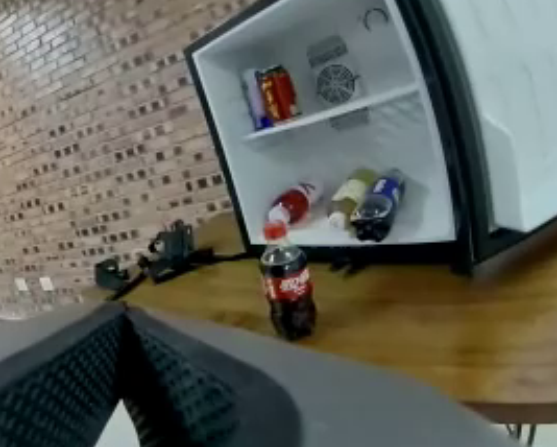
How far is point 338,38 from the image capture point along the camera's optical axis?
25.71 inches

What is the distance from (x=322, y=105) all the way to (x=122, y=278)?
64.6 centimetres

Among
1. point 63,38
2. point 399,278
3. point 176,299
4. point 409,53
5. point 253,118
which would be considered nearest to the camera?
point 409,53

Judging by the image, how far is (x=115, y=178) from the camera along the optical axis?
1.49m

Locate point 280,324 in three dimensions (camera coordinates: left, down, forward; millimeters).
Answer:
(-7, 139, 464)

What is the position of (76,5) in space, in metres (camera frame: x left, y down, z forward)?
(0.967, -1.143, 1.151)

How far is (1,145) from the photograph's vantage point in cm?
138.9

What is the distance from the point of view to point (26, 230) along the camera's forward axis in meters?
1.59

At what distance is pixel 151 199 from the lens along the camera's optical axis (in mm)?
1527

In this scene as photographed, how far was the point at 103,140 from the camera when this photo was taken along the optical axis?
141.5 centimetres

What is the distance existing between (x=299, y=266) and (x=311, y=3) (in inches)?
17.65

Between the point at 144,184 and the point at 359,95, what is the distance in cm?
117.8

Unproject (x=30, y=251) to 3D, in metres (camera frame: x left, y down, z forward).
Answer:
(1.543, 0.270, 1.642)

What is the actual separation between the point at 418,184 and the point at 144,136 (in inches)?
47.86

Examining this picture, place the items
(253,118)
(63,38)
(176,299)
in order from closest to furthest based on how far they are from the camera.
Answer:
(176,299) → (253,118) → (63,38)

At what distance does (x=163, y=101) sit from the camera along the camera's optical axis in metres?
1.36

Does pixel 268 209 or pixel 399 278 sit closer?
pixel 399 278

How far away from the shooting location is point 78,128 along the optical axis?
138.5cm

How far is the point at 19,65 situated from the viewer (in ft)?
4.03

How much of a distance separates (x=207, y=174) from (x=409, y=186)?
0.99 metres

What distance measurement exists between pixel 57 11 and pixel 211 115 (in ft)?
4.69

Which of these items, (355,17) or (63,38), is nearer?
(355,17)

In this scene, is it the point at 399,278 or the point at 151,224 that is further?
the point at 151,224
